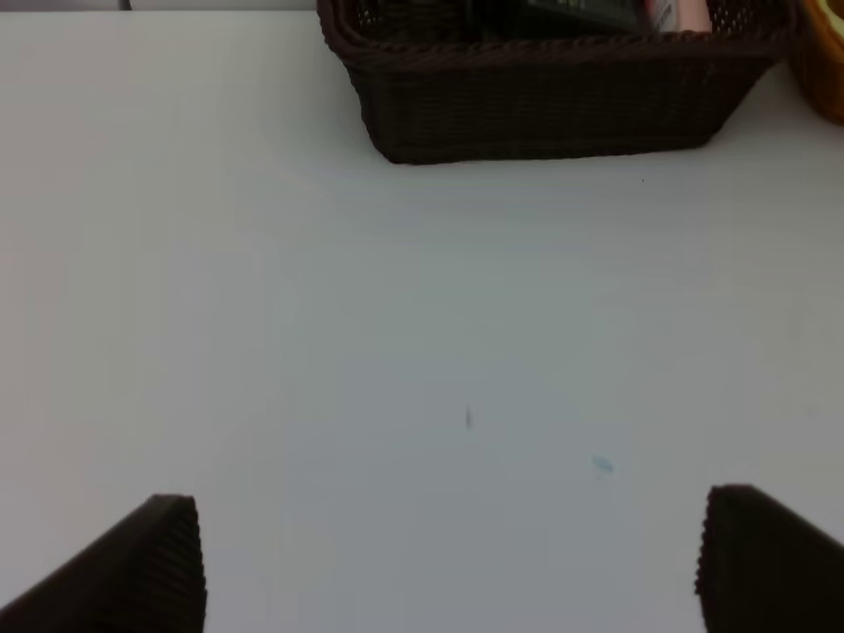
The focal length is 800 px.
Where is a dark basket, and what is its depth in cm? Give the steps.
Position in the image: (554, 91)
Opposite edges: (352, 81), (754, 81)
Apparent size = 754 − 352 = 402 px
True size ≈ 25.1 cm
Depth = focal length × true size ÷ apparent size = 800 × 25.1 ÷ 402 = 50.0 cm
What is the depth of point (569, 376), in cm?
44.7
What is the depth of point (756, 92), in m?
0.604
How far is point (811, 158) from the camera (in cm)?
56.6
